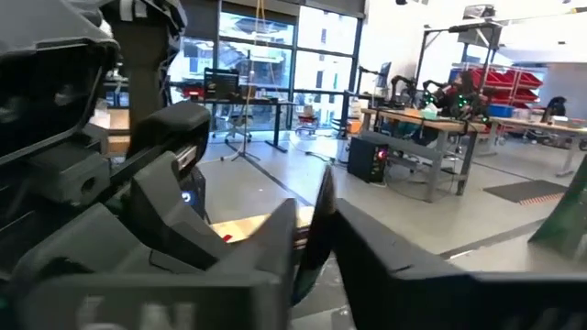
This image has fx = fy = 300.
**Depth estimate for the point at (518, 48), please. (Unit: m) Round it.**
4.2 m

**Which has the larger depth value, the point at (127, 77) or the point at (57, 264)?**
The point at (127, 77)

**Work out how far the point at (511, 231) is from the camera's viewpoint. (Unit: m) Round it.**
2.5 m

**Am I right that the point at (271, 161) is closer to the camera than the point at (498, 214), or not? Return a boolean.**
False

